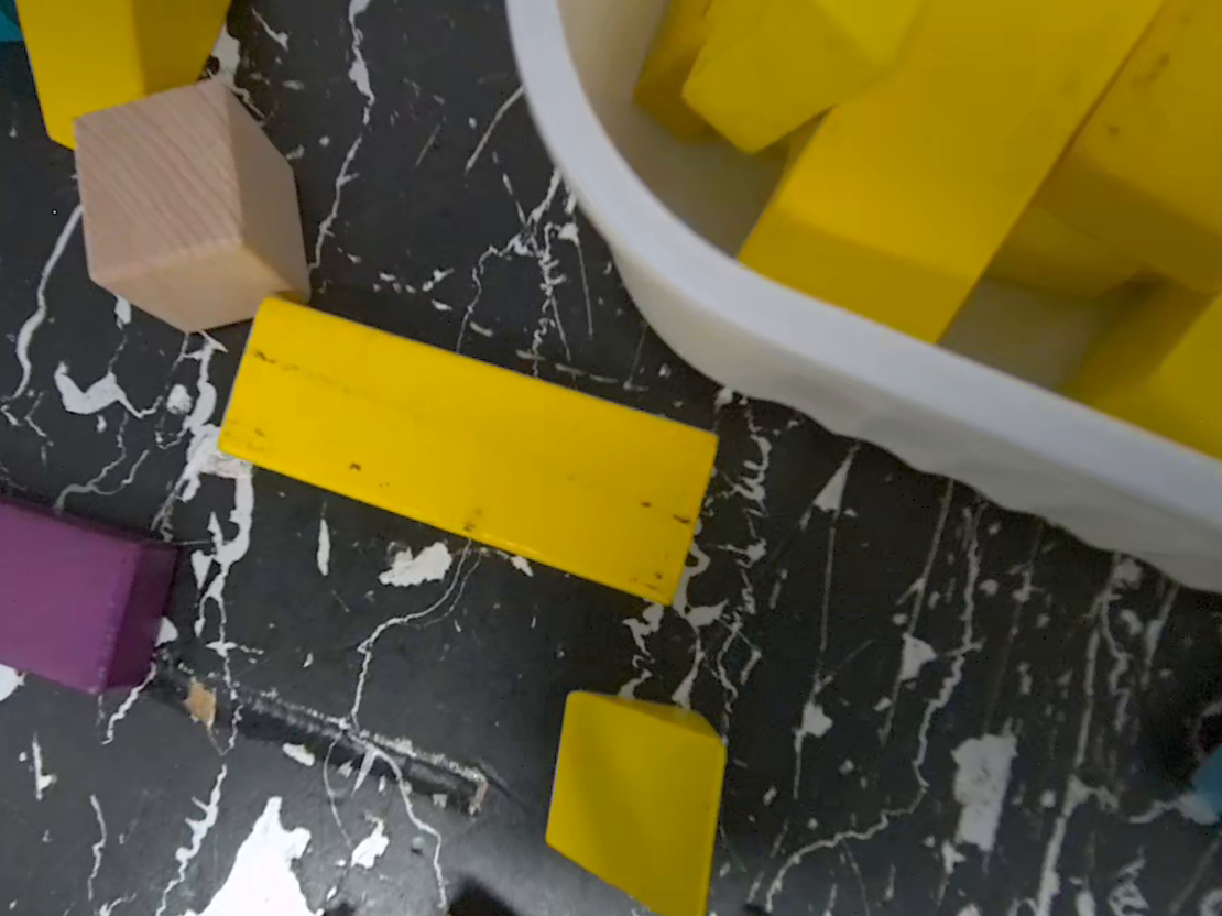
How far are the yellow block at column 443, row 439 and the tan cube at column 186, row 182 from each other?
Straight line: 60 mm.
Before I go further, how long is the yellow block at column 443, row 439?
I'd guess 89 mm.
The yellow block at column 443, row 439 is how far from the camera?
Its depth is about 135 mm.
